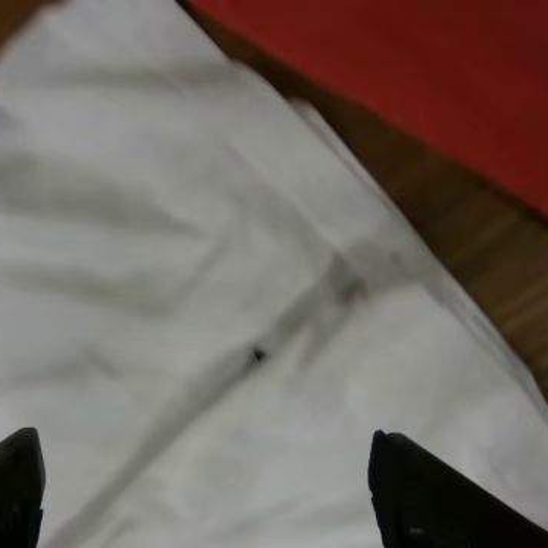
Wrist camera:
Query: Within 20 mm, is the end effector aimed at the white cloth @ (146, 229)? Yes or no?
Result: No
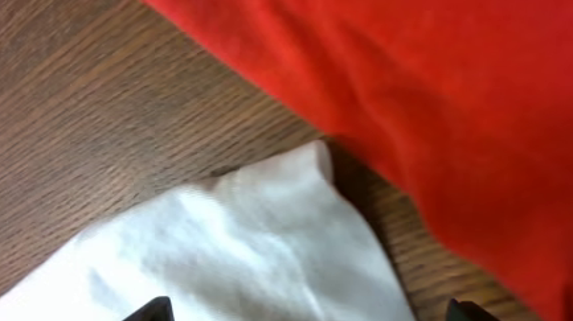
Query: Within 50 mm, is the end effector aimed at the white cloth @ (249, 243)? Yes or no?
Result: Yes
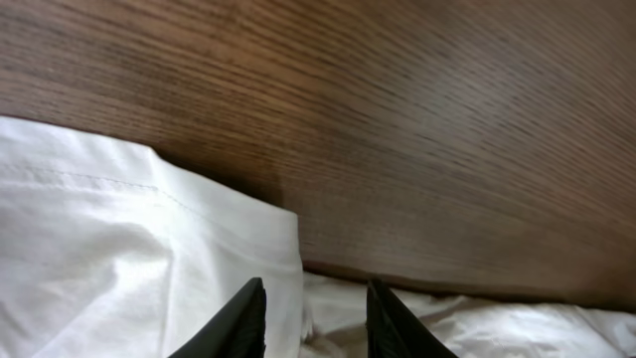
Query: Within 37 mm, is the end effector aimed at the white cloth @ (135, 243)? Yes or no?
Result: No
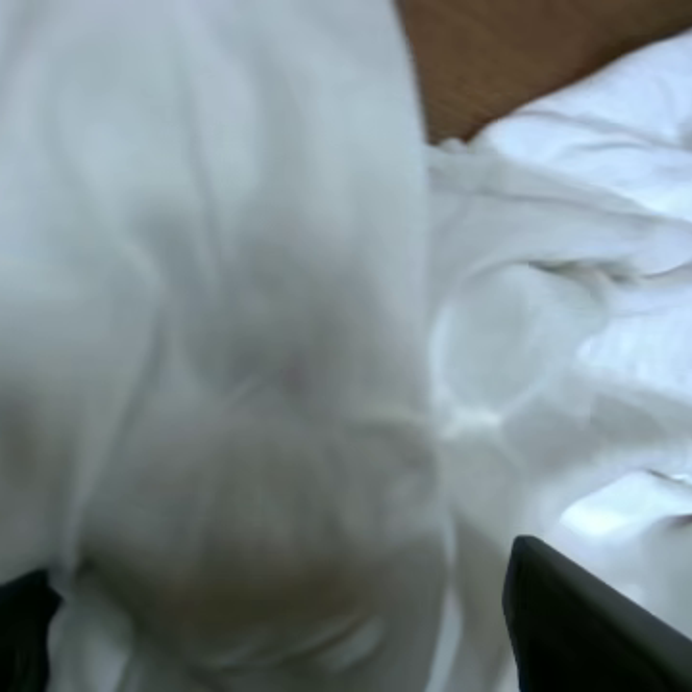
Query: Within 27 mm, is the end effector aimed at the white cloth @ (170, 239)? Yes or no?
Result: No
